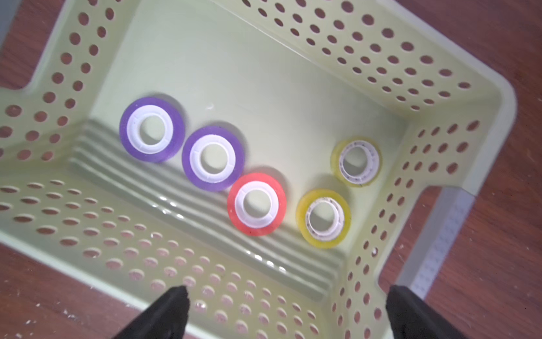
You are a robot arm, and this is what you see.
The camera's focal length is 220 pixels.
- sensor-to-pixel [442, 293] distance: 21.5 centimetres
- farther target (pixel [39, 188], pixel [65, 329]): pixel [65, 329]
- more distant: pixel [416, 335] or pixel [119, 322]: pixel [119, 322]
